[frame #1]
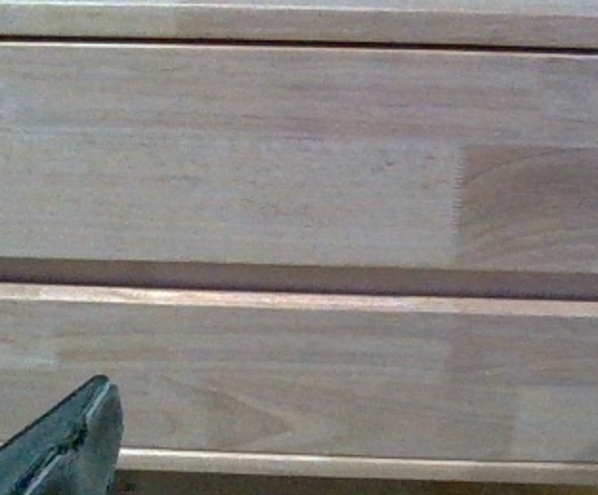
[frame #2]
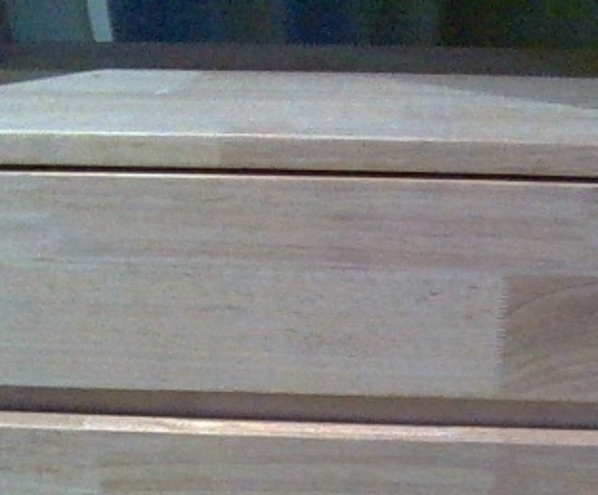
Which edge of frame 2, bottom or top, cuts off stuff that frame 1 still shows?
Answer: bottom
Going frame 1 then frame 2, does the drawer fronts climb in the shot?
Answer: no
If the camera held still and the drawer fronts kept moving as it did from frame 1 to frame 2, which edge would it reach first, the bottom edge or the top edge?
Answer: the bottom edge
